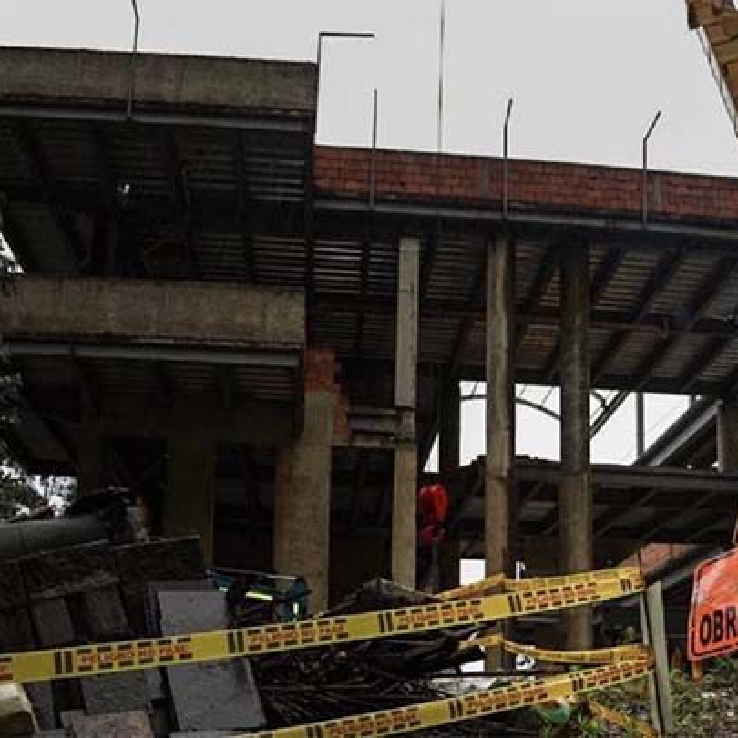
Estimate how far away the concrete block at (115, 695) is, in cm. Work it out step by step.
Edge pixels: (82, 696), (147, 688)
True size: about 32.9 cm
Size in the image = sqrt((147 - 82)^2 + (696 - 688)^2) = 65 px
Focal length: about 1600 px
Distance from the camera = focal length * true size / size in the image = 1600 * 32.9 / 65 = 809.8 cm
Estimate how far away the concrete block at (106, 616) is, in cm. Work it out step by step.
Edge pixels: (98, 588), (112, 639)
True size: about 28.0 cm
Size in the image = sqrt((112 - 98)^2 + (639 - 588)^2) = 53 px
Distance from the camera = focal length * true size / size in the image = 1600 * 28.0 / 53 = 845.3 cm
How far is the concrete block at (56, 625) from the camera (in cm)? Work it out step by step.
Edge pixels: (47, 599), (59, 646)
True size: about 24.9 cm
Size in the image = sqrt((59 - 47)^2 + (646 - 599)^2) = 49 px
Distance from the camera = focal length * true size / size in the image = 1600 * 24.9 / 49 = 813.1 cm
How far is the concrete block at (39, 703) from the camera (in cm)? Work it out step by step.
Edge pixels: (38, 682), (46, 730)
True size: about 23.3 cm
Size in the image = sqrt((46 - 38)^2 + (730 - 682)^2) = 49 px
Distance from the camera = focal length * true size / size in the image = 1600 * 23.3 / 49 = 760.8 cm
